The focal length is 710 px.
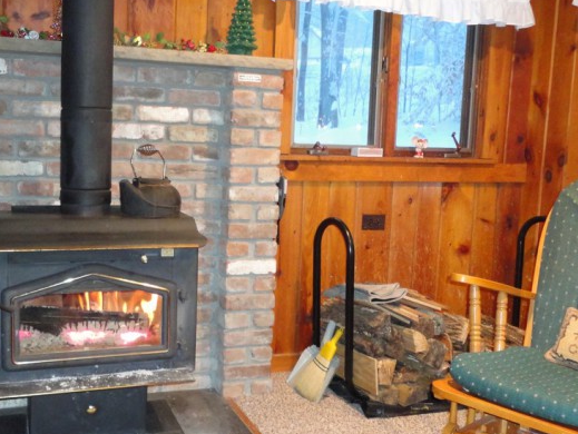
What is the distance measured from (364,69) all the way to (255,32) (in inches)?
25.4

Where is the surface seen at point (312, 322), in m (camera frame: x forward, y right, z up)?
(3.44, 0.11, -0.51)

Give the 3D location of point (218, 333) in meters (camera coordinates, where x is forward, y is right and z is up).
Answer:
(3.03, -0.30, -0.50)

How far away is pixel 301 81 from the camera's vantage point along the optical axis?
337 centimetres

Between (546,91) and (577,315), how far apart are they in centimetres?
180

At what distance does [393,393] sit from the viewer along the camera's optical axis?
298 cm

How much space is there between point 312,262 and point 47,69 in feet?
4.96

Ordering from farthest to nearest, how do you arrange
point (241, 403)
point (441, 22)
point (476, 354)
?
point (441, 22), point (241, 403), point (476, 354)

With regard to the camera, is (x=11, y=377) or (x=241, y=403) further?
(x=241, y=403)

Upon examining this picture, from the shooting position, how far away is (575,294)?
2475 millimetres

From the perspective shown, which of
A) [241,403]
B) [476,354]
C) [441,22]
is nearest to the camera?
[476,354]

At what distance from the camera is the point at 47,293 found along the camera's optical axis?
2.33 m

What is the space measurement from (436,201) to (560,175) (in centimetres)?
65

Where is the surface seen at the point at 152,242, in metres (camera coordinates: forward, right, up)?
(2.39, -0.47, -0.08)

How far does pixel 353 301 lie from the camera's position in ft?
9.98

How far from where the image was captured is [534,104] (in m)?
3.83

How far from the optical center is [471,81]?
375cm

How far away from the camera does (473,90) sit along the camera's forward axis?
3.74m

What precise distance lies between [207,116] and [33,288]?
1.04 metres

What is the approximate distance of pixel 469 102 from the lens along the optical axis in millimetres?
3767

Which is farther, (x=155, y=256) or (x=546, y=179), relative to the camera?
(x=546, y=179)

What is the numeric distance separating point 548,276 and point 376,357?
84 cm

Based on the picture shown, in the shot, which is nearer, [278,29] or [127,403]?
[127,403]
